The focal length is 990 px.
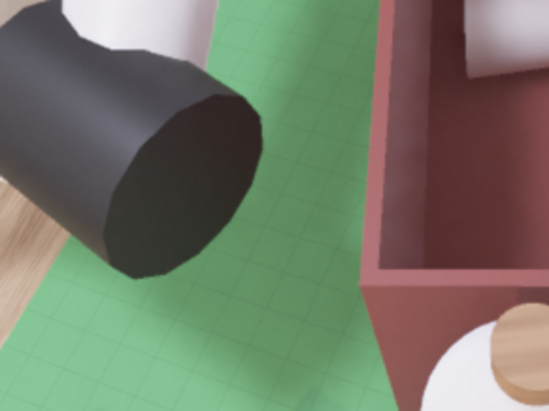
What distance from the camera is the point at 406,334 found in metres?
0.492

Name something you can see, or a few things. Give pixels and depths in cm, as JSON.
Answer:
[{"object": "cup", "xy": [523, 31], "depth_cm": 69.5}]

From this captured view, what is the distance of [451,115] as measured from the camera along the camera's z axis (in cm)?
74.1

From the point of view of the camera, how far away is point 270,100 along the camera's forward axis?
0.787 m

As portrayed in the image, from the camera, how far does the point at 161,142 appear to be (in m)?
0.467
